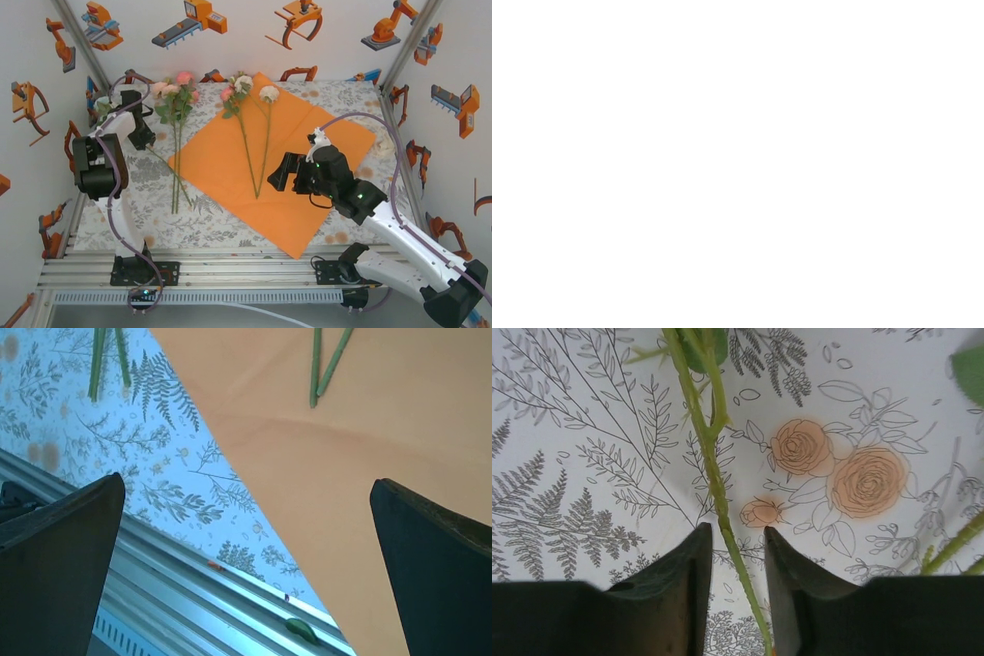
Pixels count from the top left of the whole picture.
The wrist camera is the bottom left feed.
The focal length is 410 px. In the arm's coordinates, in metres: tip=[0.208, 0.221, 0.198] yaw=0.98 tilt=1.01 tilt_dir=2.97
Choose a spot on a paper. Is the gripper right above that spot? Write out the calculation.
Paper: pixel (455, 343)
Going straight down, the gripper lands at: (384, 463)
Error right in the picture ≈ 0.049 m
Error up in the picture ≈ 0.085 m
Picture right, in the arm's axes = (cos(yaw), sin(yaw)) = (cos(0.98), sin(0.98)) = (0.557, 0.830)
Picture up, in the arm's axes = (-sin(yaw), cos(yaw)) = (-0.830, 0.557)
Move = error right × picture right + error up × picture up = 0.049 × (0.557, 0.830) + 0.085 × (-0.830, 0.557) = (-0.043, 0.088) m
Target = tip + move = (0.208, 0.221) + (-0.043, 0.088) = (0.165, 0.309) m
Length of the move = √((-0.043)² + 0.088²) = 0.098 m
Lined up (within 0.02 m)? 0.098 ≥ 0.02, so no
